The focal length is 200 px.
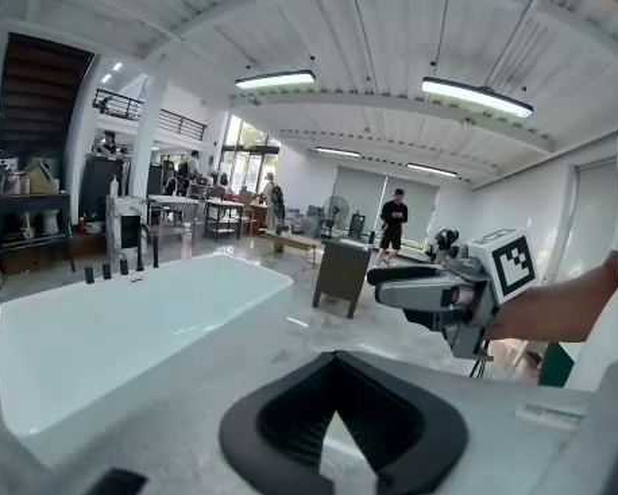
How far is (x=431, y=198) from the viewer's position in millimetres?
4379

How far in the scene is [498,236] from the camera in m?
0.170

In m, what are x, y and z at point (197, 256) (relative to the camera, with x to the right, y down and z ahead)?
(-0.837, 0.066, 1.452)

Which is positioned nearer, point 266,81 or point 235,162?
point 266,81

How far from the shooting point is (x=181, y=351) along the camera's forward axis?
624 mm

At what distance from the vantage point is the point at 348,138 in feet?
15.203

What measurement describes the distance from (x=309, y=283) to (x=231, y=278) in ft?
5.679

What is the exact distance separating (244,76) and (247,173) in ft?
10.090

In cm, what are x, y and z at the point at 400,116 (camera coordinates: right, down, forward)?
(150.1, -225.2, 294.6)

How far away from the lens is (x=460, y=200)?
13.761ft

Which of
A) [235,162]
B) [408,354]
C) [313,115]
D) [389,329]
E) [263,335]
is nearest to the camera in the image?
[263,335]

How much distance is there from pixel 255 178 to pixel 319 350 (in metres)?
5.097

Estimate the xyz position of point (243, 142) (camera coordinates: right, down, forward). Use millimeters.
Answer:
(-1914, -3031, 5478)

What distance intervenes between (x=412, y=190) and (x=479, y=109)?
2.718 meters

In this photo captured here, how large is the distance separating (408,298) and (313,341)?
1.665 m

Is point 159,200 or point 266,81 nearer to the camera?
point 266,81

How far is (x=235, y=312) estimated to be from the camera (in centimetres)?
91.4

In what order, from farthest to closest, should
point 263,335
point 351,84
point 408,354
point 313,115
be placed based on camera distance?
point 313,115 → point 351,84 → point 408,354 → point 263,335

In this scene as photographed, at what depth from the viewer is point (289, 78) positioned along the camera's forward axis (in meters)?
2.146

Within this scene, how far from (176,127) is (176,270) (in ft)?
25.078

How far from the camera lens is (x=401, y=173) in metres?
4.617

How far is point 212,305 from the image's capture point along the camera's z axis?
37.86 inches

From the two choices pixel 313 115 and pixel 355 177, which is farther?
pixel 355 177
